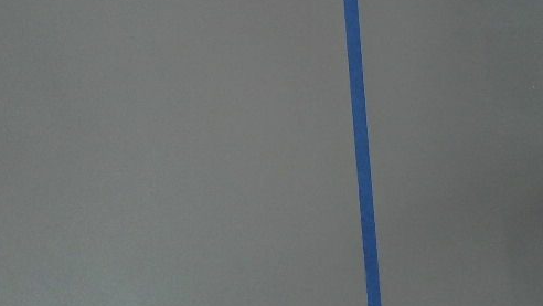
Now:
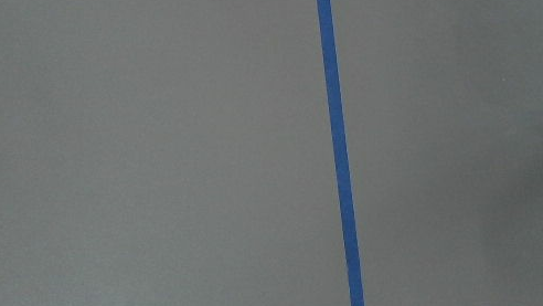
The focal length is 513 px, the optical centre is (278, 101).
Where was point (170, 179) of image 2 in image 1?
[187, 178]
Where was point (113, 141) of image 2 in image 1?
[129, 138]
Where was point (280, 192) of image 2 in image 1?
[300, 195]
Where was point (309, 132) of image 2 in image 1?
[331, 134]
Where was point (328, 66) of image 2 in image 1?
[353, 67]
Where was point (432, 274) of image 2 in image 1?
[452, 284]
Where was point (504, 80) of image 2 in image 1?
[535, 87]
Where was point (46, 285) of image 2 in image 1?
[58, 282]
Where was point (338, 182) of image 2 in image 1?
[359, 187]
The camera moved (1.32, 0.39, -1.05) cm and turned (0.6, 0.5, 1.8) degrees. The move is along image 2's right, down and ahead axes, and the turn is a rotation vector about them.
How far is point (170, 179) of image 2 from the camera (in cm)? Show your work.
In image 1: (187, 178)
Lens distortion: small
Without the rotation = (187, 178) rotated by (-0.6, -0.5, -1.8) degrees = (185, 187)
Disparity in x = 185 - 170 = 15 px
Pixels from centre = 185 - 278 = -93 px
Depth = (focal length * move right - pixels from centre * move ahead) / disparity = (513 * 1.32 - (-93) * (-1.05)) / 15 = (677.16 - 97.65) / 15 = 579.51 / 15 = 38.6 cm
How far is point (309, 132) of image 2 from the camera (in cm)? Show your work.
In image 1: (331, 134)
Lens distortion: small
Without the rotation = (331, 134) rotated by (-0.6, -0.5, -1.8) degrees = (328, 138)
Disparity in x = 328 - 309 = 19 px
Pixels from centre = 328 - 278 = 50 px
Depth = (focal length * move right - pixels from centre * move ahead) / disparity = (513 * 1.32 - 50 * (-1.05)) / 19 = (677.16 - (-52.5)) / 19 = 729.66 / 19 = 38.4 cm
